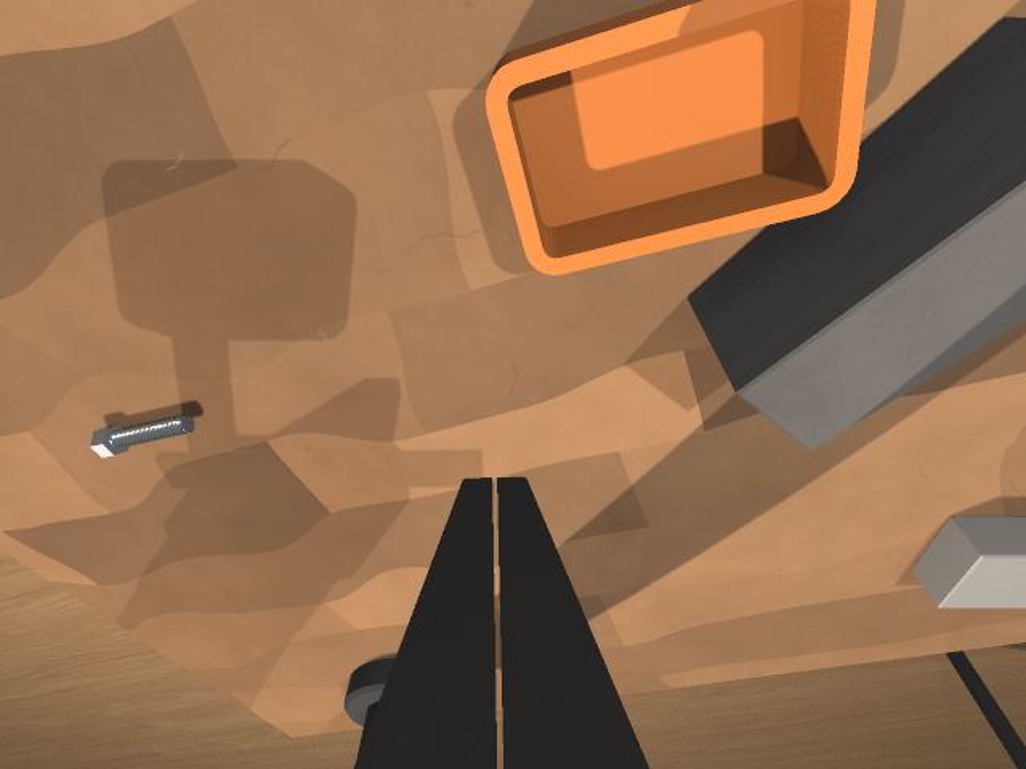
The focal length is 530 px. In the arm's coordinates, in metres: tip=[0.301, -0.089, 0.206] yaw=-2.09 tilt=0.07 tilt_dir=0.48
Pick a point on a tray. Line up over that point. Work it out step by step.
Tray: at (680, 125)
Where the gripper would land: (508, 250)
Gap right in the picture: about 0.052 m
Gap up in the picture: about 0.042 m
Picture right, in the arm's axes = (cos(yaw), sin(yaw)) = (cos(-2.09), sin(-2.09)) = (-0.496, -0.868)
Picture up, in the arm's axes = (-sin(yaw), cos(yaw)) = (0.868, -0.496)
Move = gap right * picture right + gap up * picture up = 0.052 * (-0.496, -0.868) + 0.042 * (0.868, -0.496) = (0.011, -0.066) m
New position = tip + move = (0.301, -0.089) + (0.011, -0.066) = (0.312, -0.155) m
Length of the move = sqrt(0.011^2 + (-0.066)^2) = 0.067 m
Lined up to begin with (within 0.02 m)? 0.067 >= 0.02, so no
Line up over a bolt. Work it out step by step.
Bolt: at (135, 434)
Where the gripper would land: (508, 250)
Gap right in the picture: about -0.164 m
Gap up in the picture: about -0.084 m
Picture right, in the arm's axes = (cos(yaw), sin(yaw)) = (cos(-2.09), sin(-2.09)) = (-0.496, -0.868)
Picture up, in the arm's axes = (-sin(yaw), cos(yaw)) = (0.868, -0.496)
Move = gap right * picture right + gap up * picture up = -0.164 * (-0.496, -0.868) + (-0.084) * (0.868, -0.496) = (0.008, 0.184) m
New position = tip + move = (0.301, -0.089) + (0.008, 0.184) = (0.309, 0.095) m
Length of the move = sqrt(0.008^2 + 0.184^2) = 0.184 m
Lined up to begin with (within 0.02 m)? 0.184 >= 0.02, so no
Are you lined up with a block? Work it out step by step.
Block: at (887, 258)
Where the gripper would land: (508, 250)
Gap right in the picture: about 0.096 m
Gap up in the picture: about 0.021 m
Picture right, in the arm's axes = (cos(yaw), sin(yaw)) = (cos(-2.09), sin(-2.09)) = (-0.496, -0.868)
Picture up, in the arm's axes = (-sin(yaw), cos(yaw)) = (0.868, -0.496)
Move = gap right * picture right + gap up * picture up = 0.096 * (-0.496, -0.868) + 0.021 * (0.868, -0.496) = (-0.029, -0.094) m
New position = tip + move = (0.301, -0.089) + (-0.029, -0.094) = (0.272, -0.183) m
Length of the move = sqrt((-0.029)^2 + (-0.094)^2) = 0.098 m
Lined up (within 0.02 m)? 0.098 >= 0.02, so no
